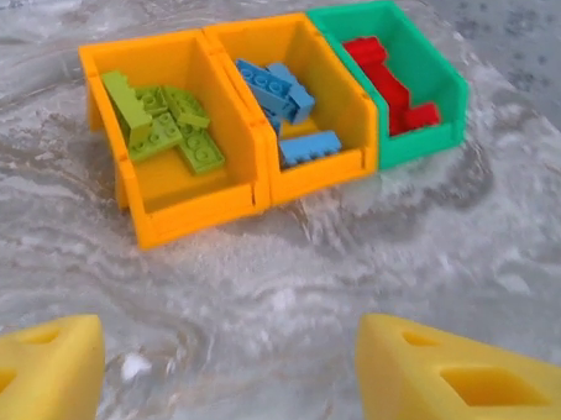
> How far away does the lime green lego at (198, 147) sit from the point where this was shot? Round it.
~47 cm
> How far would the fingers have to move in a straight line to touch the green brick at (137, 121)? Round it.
~34 cm
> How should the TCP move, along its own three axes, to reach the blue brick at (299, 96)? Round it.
right 7 cm, down 9 cm, forward 41 cm
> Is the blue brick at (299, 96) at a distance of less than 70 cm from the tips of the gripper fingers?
yes
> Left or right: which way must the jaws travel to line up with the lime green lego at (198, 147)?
left
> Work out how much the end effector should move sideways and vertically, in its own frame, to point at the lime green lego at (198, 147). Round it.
left 3 cm, down 12 cm
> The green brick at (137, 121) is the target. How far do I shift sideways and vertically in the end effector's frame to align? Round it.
left 8 cm, down 8 cm
